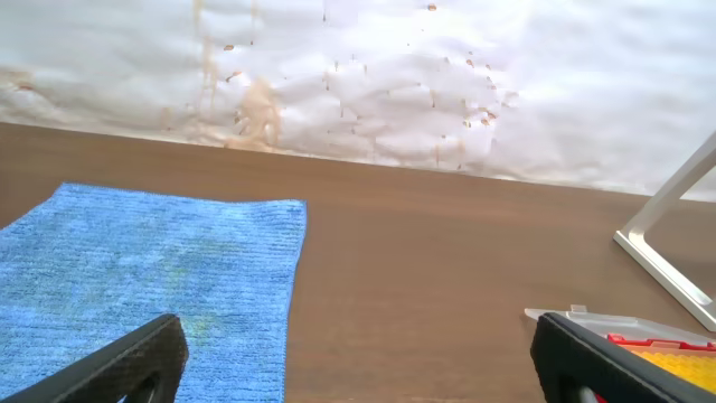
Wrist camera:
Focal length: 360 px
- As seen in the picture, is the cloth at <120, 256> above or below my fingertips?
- above
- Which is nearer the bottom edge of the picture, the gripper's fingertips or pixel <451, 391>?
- pixel <451, 391>
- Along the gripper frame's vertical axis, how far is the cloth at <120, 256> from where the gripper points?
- down 0.129 metres
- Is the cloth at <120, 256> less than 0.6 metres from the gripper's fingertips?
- yes
